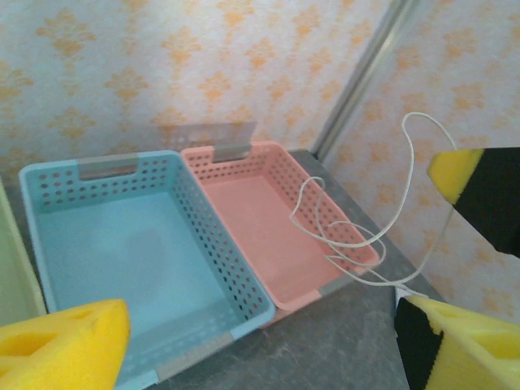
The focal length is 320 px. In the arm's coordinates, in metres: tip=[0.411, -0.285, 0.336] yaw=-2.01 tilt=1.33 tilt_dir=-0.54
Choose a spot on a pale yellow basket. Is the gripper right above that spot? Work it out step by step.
Pale yellow basket: at (20, 292)
Going straight down, the gripper lands: below the picture
Offset right in the picture ≈ -0.174 m
Offset up in the picture ≈ 0.149 m
Picture right, in the arm's axes = (cos(yaw), sin(yaw)) = (cos(-2.01), sin(-2.01)) = (-0.425, -0.905)
Picture up, in the arm's axes = (-sin(yaw), cos(yaw)) = (0.905, -0.425)
Move = offset right · picture right + offset up · picture up = -0.174 · (-0.425, -0.905) + 0.149 · (0.905, -0.425) = (0.209, 0.094) m
Goal = tip + move = (0.411, -0.285) + (0.209, 0.094) = (0.620, -0.191) m
Length of the move = √(0.209² + 0.094²) = 0.229 m
Lined up (within 0.02 m)? 0.229 ≥ 0.02, so no
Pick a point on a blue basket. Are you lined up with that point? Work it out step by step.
Blue basket: at (125, 227)
Going straight down, the gripper lands: below the picture
Offset right in the picture ≈ -0.097 m
Offset up in the picture ≈ 0.274 m
Picture right, in the arm's axes = (cos(yaw), sin(yaw)) = (cos(-2.01), sin(-2.01)) = (-0.425, -0.905)
Picture up, in the arm's axes = (-sin(yaw), cos(yaw)) = (0.905, -0.425)
Move = offset right · picture right + offset up · picture up = -0.097 · (-0.425, -0.905) + 0.274 · (0.905, -0.425) = (0.289, -0.029) m
Goal = tip + move = (0.411, -0.285) + (0.289, -0.029) = (0.700, -0.314) m
Length of the move = √(0.289² + (-0.029)²) = 0.290 m
Lined up (within 0.02 m)? 0.290 ≥ 0.02, so no
